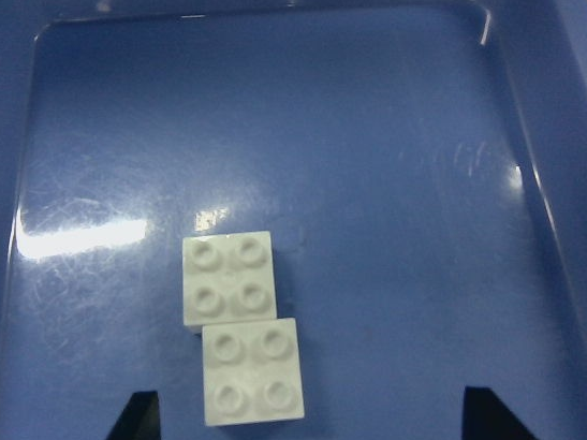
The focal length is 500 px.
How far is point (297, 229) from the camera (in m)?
0.201
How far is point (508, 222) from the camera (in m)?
0.202
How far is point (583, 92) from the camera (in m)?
0.191
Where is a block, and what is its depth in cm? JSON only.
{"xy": [251, 363], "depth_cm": 16.3}
